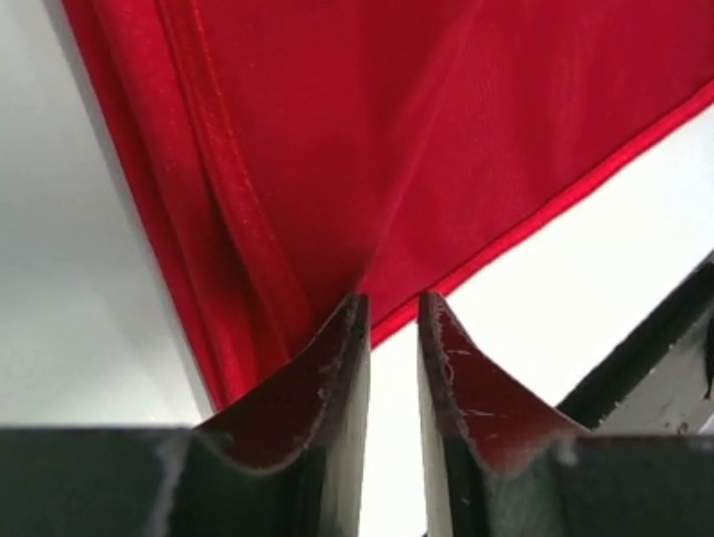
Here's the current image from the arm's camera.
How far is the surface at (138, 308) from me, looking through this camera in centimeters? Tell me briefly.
Estimated at 14 cm.

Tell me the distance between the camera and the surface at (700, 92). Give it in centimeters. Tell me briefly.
I'd estimate 26 cm.

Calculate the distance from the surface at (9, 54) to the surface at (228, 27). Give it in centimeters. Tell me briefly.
Somewhere around 4 cm.

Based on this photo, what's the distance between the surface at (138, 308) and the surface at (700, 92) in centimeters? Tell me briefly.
About 23 cm apart.

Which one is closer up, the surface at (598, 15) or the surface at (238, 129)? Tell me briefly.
The surface at (238, 129) is nearer the lens.

